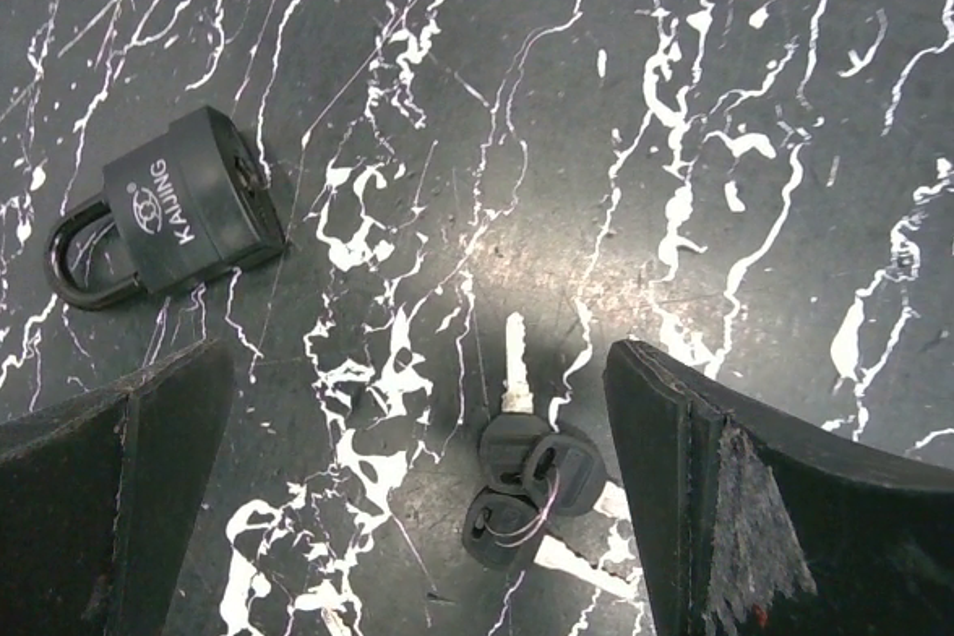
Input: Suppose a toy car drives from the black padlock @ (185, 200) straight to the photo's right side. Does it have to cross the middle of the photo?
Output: Yes
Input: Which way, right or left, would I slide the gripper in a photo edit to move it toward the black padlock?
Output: Left
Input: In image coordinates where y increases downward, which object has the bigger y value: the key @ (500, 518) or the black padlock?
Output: The key
